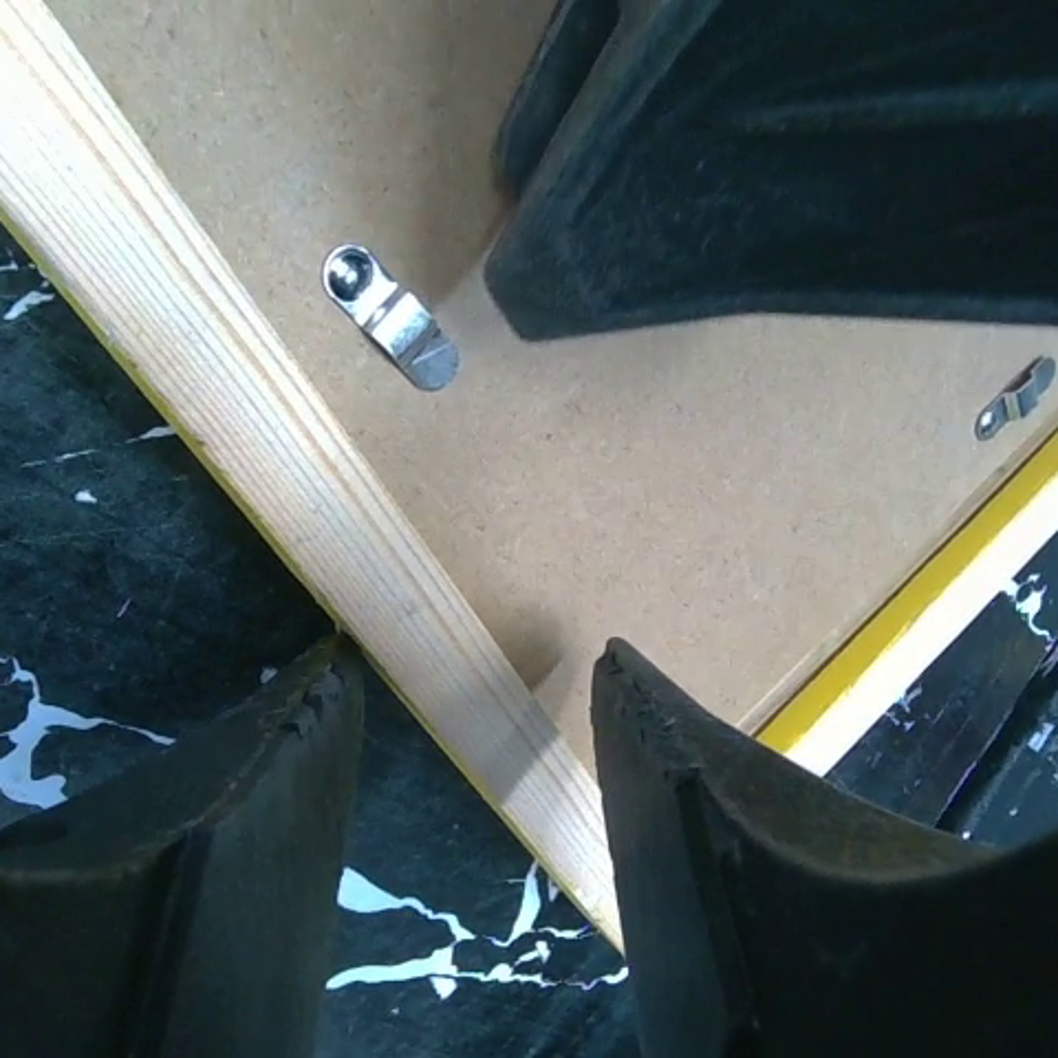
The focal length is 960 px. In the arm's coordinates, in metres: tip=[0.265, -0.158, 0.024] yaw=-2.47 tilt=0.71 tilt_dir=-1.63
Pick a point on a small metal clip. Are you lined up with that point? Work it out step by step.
Small metal clip: pixel (382, 307)
Going straight down, the gripper lands at: (470, 651)
Offset right in the image ≈ -0.013 m
Offset up in the image ≈ 0.053 m
Image right, in the arm's axes = (cos(yaw), sin(yaw)) = (cos(-2.47), sin(-2.47)) = (-0.783, -0.622)
Image up, in the arm's axes = (-sin(yaw), cos(yaw)) = (0.622, -0.783)
Move = offset right × image right + offset up × image up = -0.013 × (-0.783, -0.622) + 0.053 × (0.622, -0.783) = (0.043, -0.033) m
New position = tip + move = (0.265, -0.158) + (0.043, -0.033) = (0.308, -0.191) m
Distance to move = √(0.043² + (-0.033)²) = 0.054 m
Lined up (within 0.02 m)? 0.054 ≥ 0.02, so no
